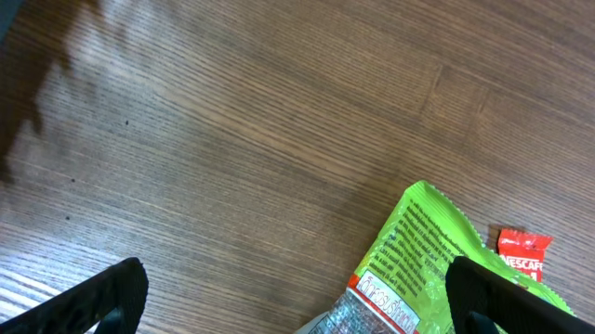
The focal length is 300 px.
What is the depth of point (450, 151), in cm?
20.1
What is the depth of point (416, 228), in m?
0.17
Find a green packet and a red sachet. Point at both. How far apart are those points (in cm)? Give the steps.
Green packet: at (429, 235), depth ≈ 17.2 cm
Red sachet: at (522, 246), depth ≈ 20.4 cm
Offset across the image ≈ 8.0 cm
Depth offset = 20.4 - 17.2 = 3.2 cm
Total distance = sqrt(offset across the image^2 + depth offset^2) = sqrt(8.0^2 + 3.2^2) = 8.6 cm
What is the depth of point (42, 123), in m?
0.17
